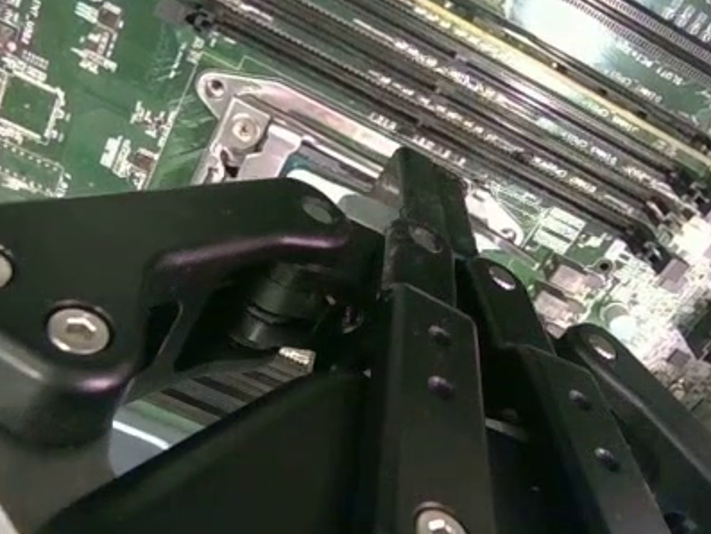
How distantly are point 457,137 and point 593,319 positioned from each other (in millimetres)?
77

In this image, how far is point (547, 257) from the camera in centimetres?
21.6

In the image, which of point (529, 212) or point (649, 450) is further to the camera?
point (529, 212)

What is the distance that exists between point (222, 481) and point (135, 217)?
0.126 feet

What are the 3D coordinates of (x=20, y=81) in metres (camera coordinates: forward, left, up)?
(0.197, 0.094, 0.052)

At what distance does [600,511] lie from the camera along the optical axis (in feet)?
0.254

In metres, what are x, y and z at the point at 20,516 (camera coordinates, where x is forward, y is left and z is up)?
(0.066, 0.030, -0.023)

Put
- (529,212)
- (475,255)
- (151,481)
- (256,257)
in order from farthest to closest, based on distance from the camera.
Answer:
(529,212), (475,255), (256,257), (151,481)

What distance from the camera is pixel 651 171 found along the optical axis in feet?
0.642

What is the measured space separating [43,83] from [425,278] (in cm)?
14.0

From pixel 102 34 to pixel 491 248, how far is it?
4.95 inches

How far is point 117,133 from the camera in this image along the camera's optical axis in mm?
203

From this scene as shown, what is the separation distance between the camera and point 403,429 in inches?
3.01

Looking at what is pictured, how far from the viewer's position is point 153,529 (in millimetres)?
63

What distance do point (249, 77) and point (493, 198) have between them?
0.077 meters

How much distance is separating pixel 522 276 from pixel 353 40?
0.088 metres

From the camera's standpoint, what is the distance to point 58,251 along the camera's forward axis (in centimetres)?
8.1

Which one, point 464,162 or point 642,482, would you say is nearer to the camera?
point 642,482

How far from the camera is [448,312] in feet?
0.334

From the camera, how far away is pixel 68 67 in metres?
0.194

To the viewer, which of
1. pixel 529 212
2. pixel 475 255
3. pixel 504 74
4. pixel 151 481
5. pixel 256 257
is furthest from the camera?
pixel 529 212

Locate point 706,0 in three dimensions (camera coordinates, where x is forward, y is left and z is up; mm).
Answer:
(178, -91, 69)

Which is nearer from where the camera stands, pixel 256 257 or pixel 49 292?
pixel 49 292
